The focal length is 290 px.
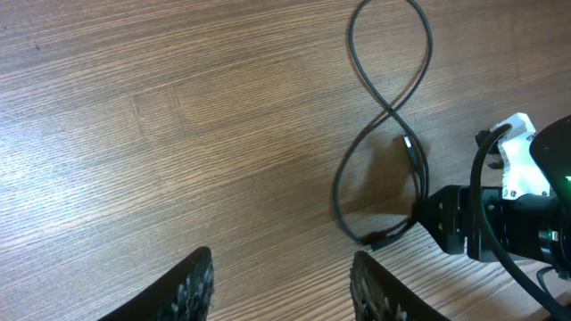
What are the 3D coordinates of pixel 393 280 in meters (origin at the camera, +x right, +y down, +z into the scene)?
(0.027, 0.030, 0.072)

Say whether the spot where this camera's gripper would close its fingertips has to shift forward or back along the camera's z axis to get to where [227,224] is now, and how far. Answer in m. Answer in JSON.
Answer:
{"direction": "forward", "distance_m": 0.194}

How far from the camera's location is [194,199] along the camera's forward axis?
280 millimetres

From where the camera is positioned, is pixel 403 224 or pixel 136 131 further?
pixel 403 224

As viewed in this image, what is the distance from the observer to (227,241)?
0.951ft

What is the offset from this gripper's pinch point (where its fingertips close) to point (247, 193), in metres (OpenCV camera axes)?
(-0.039, 0.000, 0.199)

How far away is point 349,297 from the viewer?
0.331 meters

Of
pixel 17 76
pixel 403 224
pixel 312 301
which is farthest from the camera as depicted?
pixel 403 224

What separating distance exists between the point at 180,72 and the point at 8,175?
0.165 metres

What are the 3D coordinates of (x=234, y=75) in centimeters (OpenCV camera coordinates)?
(-5.2, -8.5, 28.7)

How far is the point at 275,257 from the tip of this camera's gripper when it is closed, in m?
0.220

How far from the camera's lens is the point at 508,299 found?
40.5 cm

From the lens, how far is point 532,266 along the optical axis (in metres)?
0.416

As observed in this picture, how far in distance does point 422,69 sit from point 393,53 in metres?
0.045

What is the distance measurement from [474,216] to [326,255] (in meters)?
0.150

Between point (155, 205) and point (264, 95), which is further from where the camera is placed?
point (264, 95)

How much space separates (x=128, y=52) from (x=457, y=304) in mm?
482

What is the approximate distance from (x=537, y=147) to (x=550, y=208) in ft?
0.220

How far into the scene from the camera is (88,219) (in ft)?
0.834

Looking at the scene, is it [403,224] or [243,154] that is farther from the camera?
[403,224]

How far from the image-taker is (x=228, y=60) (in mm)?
285

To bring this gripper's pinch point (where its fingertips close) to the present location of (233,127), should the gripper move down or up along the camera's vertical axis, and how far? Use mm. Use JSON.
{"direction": "up", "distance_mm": 67}

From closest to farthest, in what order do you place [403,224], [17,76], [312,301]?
[17,76], [312,301], [403,224]

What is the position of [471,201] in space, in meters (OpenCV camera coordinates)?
(0.170, 0.038, 0.263)

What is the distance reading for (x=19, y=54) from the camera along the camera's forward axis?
237mm

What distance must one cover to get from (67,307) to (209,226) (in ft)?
0.449

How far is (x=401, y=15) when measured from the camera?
340mm
